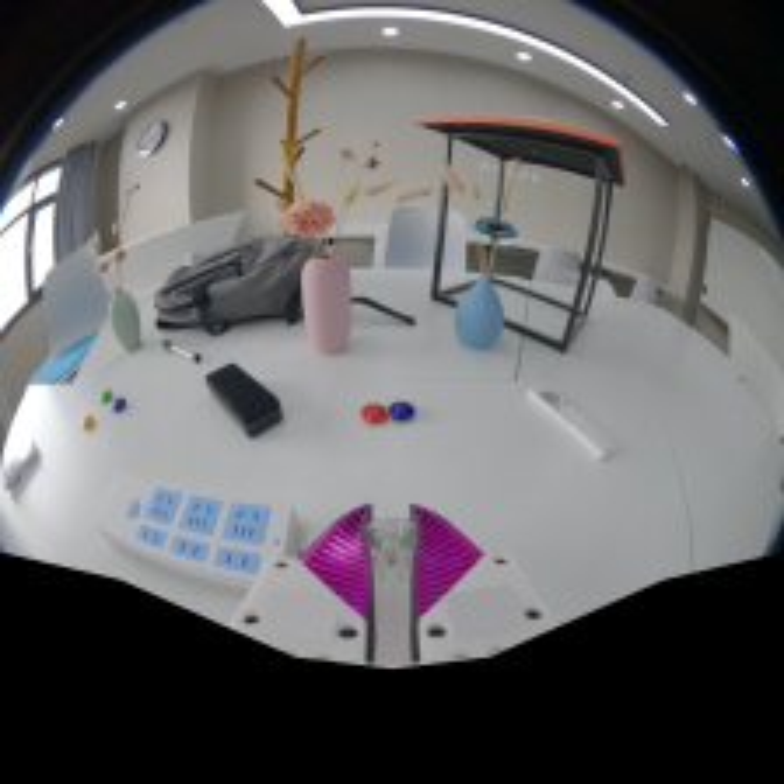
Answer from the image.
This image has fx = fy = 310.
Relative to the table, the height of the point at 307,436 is zero centimetres.
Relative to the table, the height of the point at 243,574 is three centimetres.
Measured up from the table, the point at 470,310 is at seven centimetres.
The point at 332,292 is eleven centimetres above the table.
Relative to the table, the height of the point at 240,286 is nine centimetres.
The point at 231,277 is ten centimetres above the table.
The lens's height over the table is twenty-four centimetres.
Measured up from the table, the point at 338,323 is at five centimetres.
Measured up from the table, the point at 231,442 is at zero centimetres.
